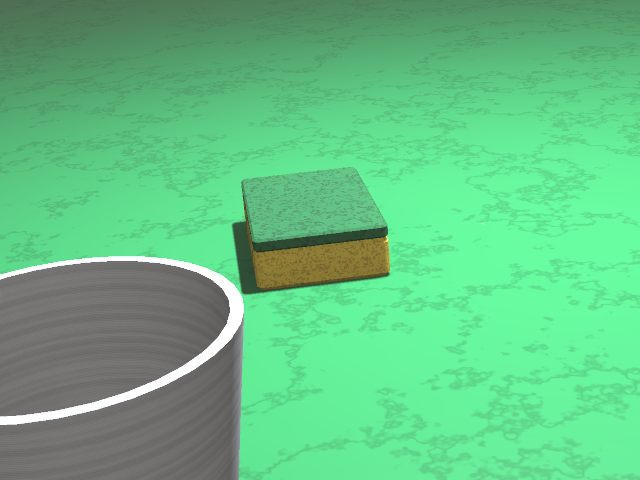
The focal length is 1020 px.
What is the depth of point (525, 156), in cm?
60.0
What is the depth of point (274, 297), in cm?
43.9
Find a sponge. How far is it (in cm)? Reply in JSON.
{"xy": [314, 228], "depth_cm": 44.5}
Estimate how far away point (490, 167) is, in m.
0.585
